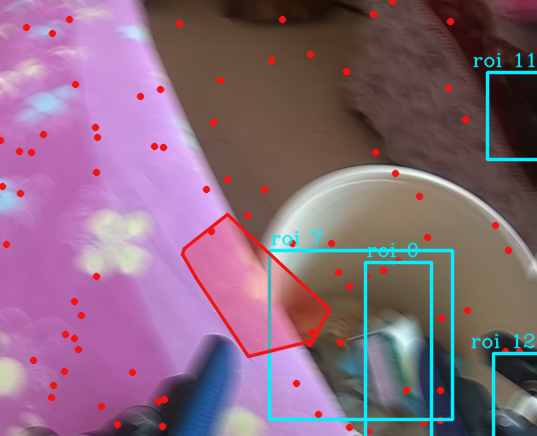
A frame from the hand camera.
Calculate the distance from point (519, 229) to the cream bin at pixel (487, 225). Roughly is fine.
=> 259mm.
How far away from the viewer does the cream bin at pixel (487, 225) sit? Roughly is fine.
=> 325mm.
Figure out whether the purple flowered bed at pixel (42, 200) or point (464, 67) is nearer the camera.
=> The purple flowered bed at pixel (42, 200).
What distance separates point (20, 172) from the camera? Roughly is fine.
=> 196mm.
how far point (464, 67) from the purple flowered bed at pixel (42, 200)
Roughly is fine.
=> 612mm.
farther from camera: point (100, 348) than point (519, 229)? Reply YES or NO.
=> NO.
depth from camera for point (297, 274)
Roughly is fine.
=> 397mm.
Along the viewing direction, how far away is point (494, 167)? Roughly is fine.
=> 529mm.
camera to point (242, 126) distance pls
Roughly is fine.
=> 897mm.
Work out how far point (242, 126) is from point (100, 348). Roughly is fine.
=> 803mm.
